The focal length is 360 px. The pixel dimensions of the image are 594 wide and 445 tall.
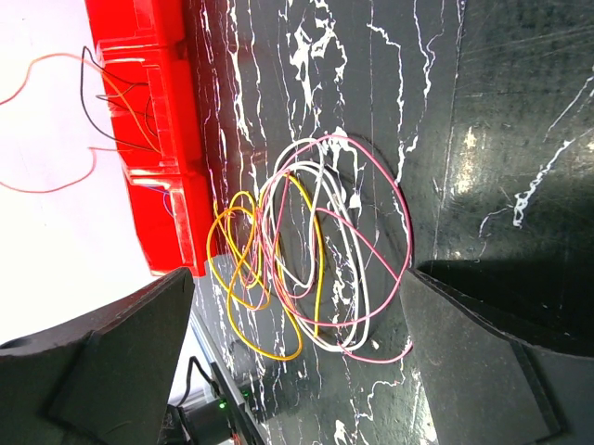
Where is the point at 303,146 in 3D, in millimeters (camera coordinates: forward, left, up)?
(204, -1, 45)

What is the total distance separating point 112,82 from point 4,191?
1.034ft

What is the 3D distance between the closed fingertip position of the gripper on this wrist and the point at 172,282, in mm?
49

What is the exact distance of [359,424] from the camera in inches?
8.61

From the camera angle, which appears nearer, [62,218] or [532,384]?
[532,384]

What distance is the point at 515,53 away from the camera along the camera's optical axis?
9.5 cm

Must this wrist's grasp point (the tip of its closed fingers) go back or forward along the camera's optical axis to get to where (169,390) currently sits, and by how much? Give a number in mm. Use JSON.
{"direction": "back", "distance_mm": 27}

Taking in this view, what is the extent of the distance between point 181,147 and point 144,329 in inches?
11.68

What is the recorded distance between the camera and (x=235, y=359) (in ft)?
1.632

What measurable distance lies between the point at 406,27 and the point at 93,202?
68.4 cm

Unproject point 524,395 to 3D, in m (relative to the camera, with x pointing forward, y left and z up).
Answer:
(0.066, -0.041, -0.031)

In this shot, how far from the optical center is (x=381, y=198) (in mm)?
156

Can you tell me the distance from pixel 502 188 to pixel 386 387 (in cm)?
12.2

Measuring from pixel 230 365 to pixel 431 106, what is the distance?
50.2 centimetres

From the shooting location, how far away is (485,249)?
11.6 centimetres

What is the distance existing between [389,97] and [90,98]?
2.080ft

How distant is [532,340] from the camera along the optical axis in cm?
7.2

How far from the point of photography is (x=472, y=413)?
87 millimetres

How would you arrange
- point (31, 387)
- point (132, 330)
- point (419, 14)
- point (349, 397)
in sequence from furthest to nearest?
1. point (349, 397)
2. point (419, 14)
3. point (132, 330)
4. point (31, 387)

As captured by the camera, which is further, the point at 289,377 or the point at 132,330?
the point at 289,377

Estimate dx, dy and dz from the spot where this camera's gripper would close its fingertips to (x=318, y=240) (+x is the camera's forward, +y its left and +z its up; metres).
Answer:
(0.061, -0.012, 0.011)

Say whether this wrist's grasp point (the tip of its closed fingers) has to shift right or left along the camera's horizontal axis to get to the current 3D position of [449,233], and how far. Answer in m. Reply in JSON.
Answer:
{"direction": "right", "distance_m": 0.054}

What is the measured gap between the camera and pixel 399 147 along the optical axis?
0.459 ft

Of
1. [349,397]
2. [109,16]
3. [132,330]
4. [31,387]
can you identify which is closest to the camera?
[31,387]

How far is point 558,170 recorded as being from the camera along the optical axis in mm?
92

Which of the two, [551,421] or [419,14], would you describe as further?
[419,14]

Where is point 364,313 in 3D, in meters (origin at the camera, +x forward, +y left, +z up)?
(0.187, -0.033, -0.045)
